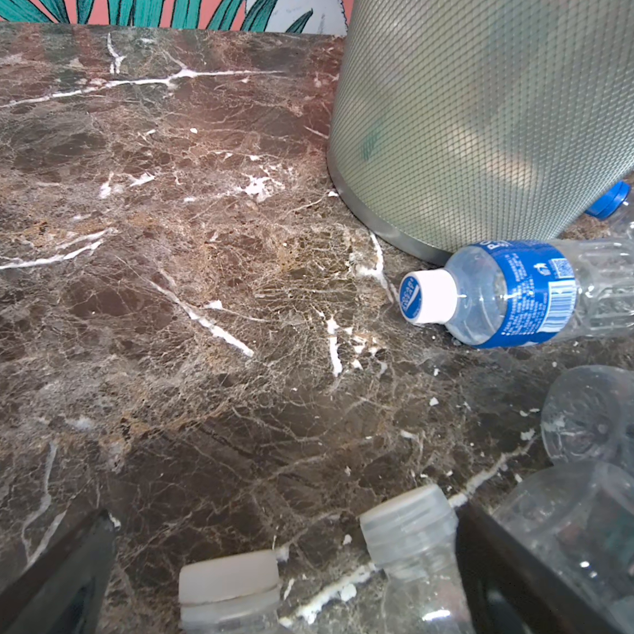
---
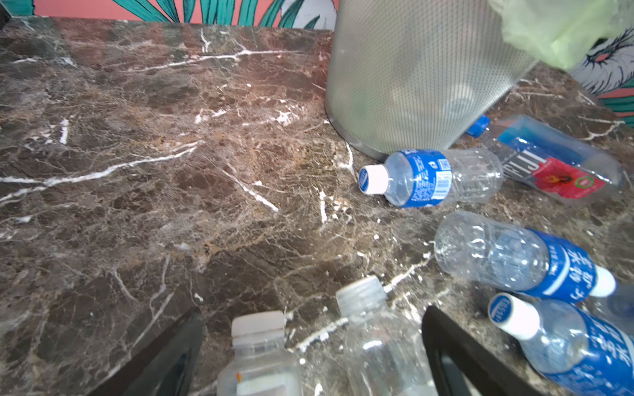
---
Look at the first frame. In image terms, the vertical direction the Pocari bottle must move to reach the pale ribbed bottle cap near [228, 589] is down.
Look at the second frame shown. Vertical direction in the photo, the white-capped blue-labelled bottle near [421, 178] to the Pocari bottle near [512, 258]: down.
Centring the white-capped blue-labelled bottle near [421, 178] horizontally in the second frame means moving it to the left.
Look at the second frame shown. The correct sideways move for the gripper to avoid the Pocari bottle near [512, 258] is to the left.
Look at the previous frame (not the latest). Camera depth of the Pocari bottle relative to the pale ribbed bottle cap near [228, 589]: farther.
